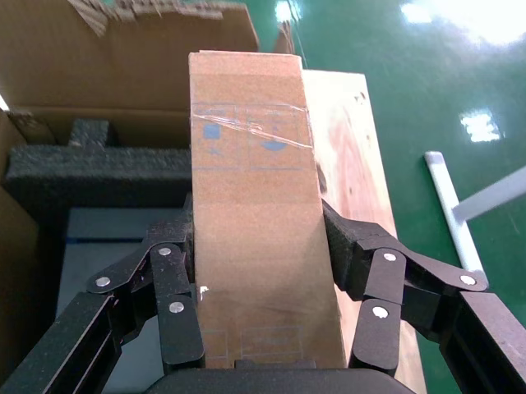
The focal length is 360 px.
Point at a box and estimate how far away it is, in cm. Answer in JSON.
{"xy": [268, 312], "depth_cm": 12.9}
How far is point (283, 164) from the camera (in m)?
0.148
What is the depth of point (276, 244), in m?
0.137
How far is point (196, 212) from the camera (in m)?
0.138
